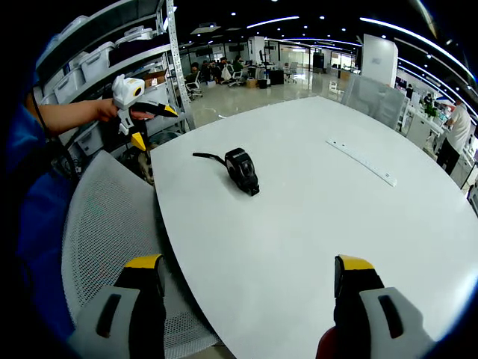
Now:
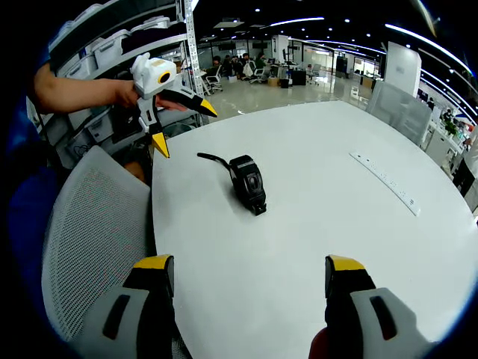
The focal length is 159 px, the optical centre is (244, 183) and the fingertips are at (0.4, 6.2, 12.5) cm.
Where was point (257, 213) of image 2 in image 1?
[252, 194]
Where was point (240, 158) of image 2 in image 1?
[234, 150]
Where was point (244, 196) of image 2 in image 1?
[240, 180]
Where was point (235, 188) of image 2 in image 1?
[231, 176]
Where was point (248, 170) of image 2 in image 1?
[242, 158]
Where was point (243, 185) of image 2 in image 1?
[239, 171]
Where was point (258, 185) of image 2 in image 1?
[251, 170]
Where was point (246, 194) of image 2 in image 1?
[242, 179]
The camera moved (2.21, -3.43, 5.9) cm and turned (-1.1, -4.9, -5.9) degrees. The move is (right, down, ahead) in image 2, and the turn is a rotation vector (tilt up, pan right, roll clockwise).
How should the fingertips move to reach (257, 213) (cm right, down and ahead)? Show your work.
In image 1: (252, 194)
Lens distortion: small
Corrected for the turn = (252, 194) rotated by (1.1, 4.9, 5.9) degrees = (265, 192)
Shift in y = 192 − 213 = -21 px
Pixels from centre = 192 − 183 = 9 px
Depth = (focal length × move down − pixels from centre × move ahead) / shift = (159 × (-3.43) − 9 × 5.9) / (-21) = (-545.37 − 53.1) / (-21) = -598.47 / (-21) = 28.5 cm
Right of the camera = (x − centre x) × depth / focal length = (257 − 244) × 28.5 / 159 = 2.3 cm
Down from the camera = (y − centre y) × depth / focal length = (213 − 183) × 28.5 / 159 = 5.4 cm
Offset = (right, down, depth) − fingertips = (2.3, 5.4, 28.5) − (0.4, 6.2, 12.5) = (1.9, -0.8, 16.0) cm
Between the fingers? no
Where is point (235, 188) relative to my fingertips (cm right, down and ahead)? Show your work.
In image 1: (231, 176)
Lens distortion: too large to triangulate
Depth by eye ≈ 33.0 cm
Right of the camera = (x − centre x) × depth / focal length = (235 − 244) × 33.0 / 159 = -1.9 cm
Down from the camera = (y − centre y) × depth / focal length = (188 − 183) × 33.0 / 159 = 1.0 cm
Offset = (right, down, depth) − fingertips = (-1.9, 1.0, 33.0) − (0.4, 6.2, 12.5) = (-2.3, -5.2, 20.5) cm
Between the fingers? no
